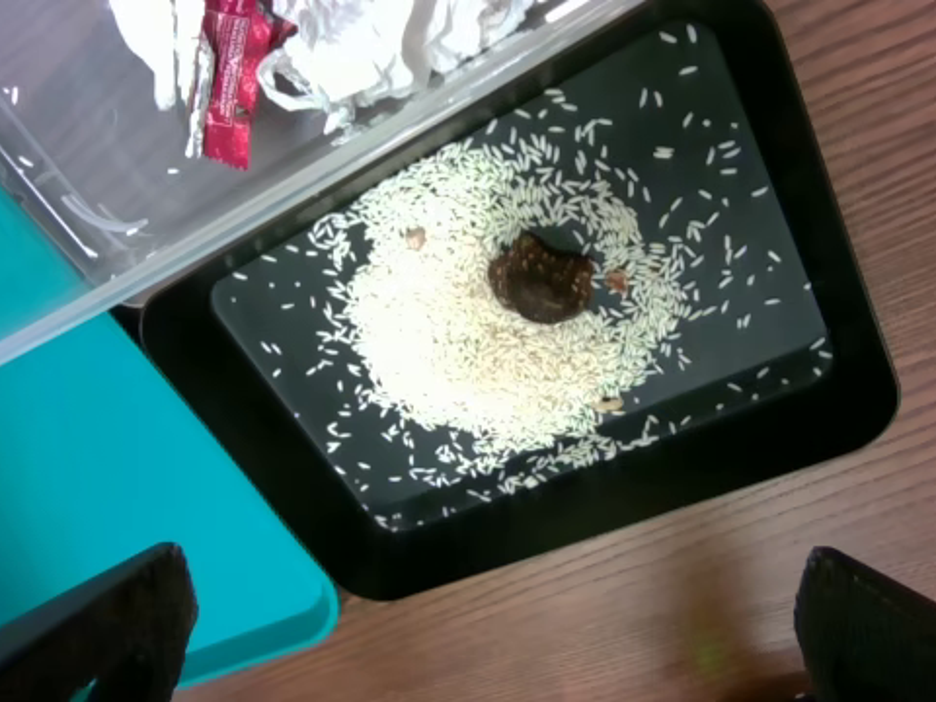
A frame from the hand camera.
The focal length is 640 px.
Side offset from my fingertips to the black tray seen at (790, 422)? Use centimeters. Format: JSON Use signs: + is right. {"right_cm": 13.2}
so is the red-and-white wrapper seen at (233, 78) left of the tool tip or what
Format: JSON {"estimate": true}
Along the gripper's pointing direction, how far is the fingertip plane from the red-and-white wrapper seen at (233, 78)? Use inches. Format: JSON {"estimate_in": 6.5}
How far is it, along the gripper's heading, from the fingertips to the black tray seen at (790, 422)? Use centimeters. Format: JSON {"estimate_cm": 17.2}
